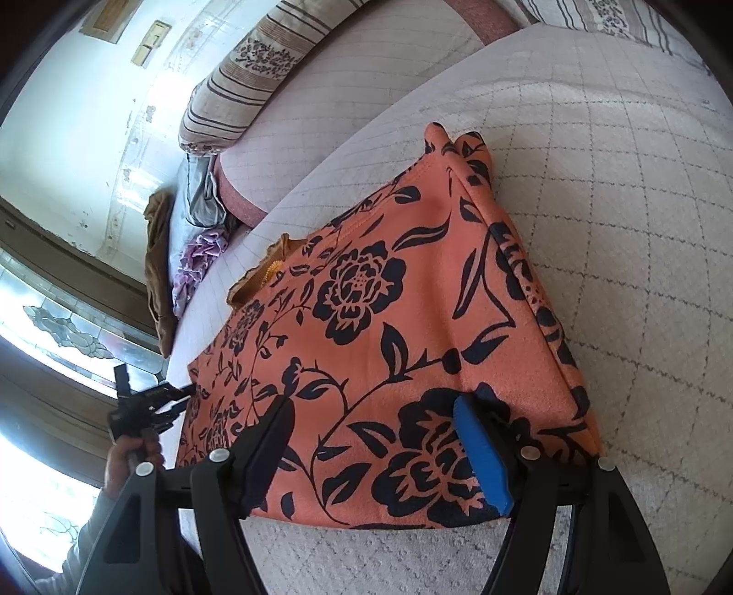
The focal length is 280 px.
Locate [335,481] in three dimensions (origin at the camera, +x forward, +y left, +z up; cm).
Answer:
(12.3, 1.7, -8.0)

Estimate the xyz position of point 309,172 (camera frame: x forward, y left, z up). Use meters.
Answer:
(0.552, 0.134, 0.328)

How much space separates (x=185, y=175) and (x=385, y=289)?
0.917 metres

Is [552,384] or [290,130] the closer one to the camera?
[552,384]

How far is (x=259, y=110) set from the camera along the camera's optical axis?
44.9 centimetres

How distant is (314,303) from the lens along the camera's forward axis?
213 millimetres

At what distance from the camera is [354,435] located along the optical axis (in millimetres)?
128

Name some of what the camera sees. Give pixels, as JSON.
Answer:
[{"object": "patterned glass window", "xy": [60, 320]}]

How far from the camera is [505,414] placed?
3.68 inches

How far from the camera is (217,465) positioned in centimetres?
6.6

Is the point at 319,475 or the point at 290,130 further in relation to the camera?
the point at 290,130

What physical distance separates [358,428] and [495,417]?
0.217ft

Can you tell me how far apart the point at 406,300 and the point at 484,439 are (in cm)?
8.5

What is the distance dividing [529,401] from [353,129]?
571mm

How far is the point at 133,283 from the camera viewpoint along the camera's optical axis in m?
1.061

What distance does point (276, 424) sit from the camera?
93 millimetres

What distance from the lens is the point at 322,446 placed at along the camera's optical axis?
13.6cm

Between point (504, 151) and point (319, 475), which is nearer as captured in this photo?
point (319, 475)
